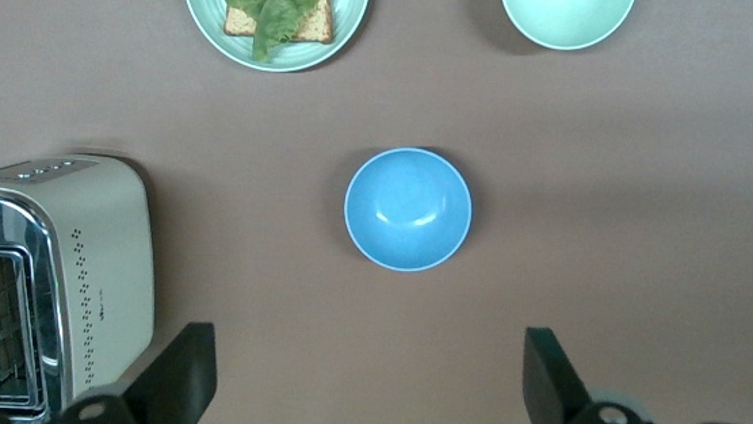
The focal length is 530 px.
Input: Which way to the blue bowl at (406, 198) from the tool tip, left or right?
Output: right
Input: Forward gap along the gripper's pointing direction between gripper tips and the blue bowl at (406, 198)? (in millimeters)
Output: 438
